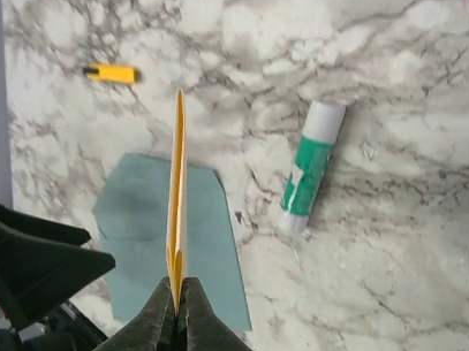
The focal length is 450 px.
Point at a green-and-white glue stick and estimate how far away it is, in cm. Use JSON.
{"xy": [325, 117], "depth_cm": 25.2}
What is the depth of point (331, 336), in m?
0.29
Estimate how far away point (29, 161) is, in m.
0.66
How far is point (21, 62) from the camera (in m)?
0.63
